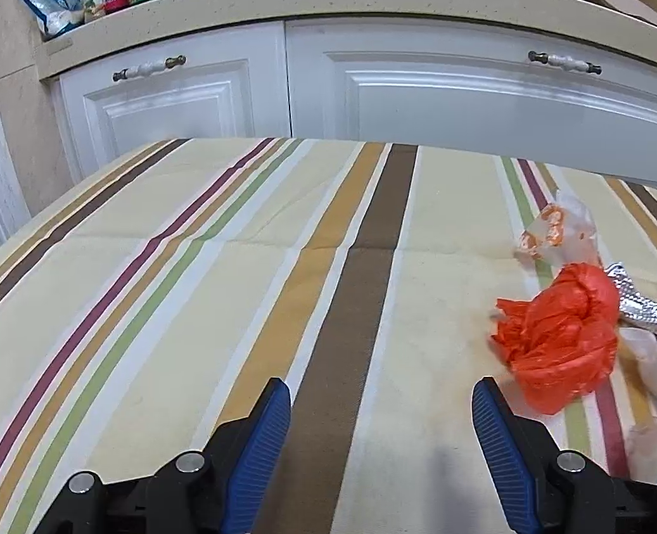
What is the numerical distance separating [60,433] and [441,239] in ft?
0.89

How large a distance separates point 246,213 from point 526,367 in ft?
0.82

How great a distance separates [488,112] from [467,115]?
3.3 centimetres

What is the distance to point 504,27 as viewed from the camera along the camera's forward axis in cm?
41.8

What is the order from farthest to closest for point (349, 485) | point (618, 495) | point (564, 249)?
point (564, 249)
point (349, 485)
point (618, 495)

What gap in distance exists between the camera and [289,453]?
151 mm

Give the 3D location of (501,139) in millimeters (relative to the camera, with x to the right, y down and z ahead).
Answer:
(253, -195, 523)

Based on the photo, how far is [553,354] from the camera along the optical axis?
13.2 cm

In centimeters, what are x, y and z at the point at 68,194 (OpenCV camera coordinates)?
(-33.2, -9.4, 41.0)

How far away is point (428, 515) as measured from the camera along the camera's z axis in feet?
0.40

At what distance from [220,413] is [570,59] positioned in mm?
577

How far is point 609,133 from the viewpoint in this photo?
1.603 ft

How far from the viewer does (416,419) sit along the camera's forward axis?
159mm

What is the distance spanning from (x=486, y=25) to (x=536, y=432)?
20.67 inches

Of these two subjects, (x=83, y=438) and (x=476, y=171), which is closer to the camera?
(x=83, y=438)

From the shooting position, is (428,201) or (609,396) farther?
(428,201)

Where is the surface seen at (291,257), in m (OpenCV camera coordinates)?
(-0.025, -0.006, 0.263)

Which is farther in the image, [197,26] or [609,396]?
[197,26]

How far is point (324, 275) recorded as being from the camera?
245 millimetres

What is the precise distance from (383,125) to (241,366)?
17.42 inches

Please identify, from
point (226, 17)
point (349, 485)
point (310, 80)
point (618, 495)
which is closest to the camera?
point (618, 495)

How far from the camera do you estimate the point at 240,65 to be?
1.574ft

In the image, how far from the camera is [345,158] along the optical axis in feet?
1.34
